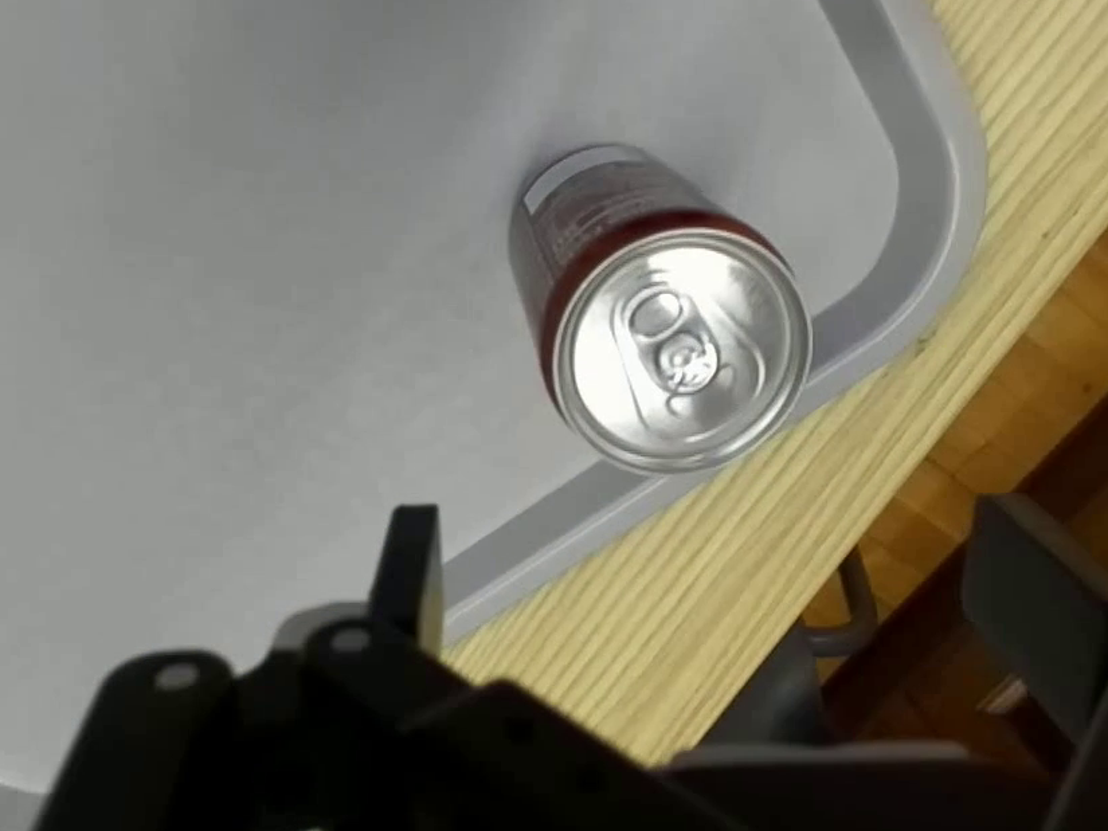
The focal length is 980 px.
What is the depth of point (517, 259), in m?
0.270
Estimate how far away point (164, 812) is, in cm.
8.5
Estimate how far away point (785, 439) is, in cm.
33.2
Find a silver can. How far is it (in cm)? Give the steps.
Position in the image: (669, 320)
Opposite edges: (537, 345), (784, 262)
Size in the image = sqrt((784 - 537)^2 + (345 - 262)^2) = 261 px
Real size: about 5.2 cm
Distance from the camera = focal length * real size / size in the image = 980 * 5.2 / 261 = 19.5 cm
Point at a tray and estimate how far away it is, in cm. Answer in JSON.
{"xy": [90, 333], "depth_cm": 29.2}
